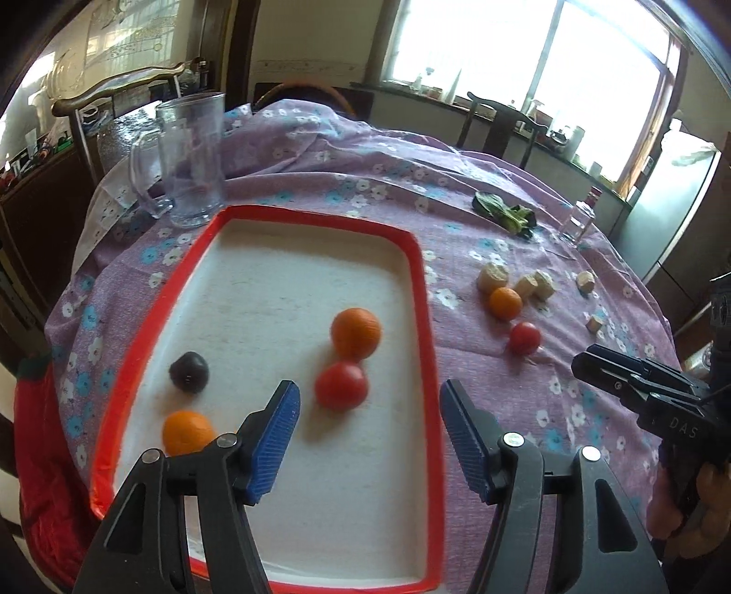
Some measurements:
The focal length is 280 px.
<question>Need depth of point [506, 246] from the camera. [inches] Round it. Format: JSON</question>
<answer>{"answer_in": 15}</answer>
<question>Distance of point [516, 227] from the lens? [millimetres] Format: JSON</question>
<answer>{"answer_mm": 404}</answer>
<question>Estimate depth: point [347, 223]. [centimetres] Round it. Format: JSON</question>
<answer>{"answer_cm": 28}</answer>
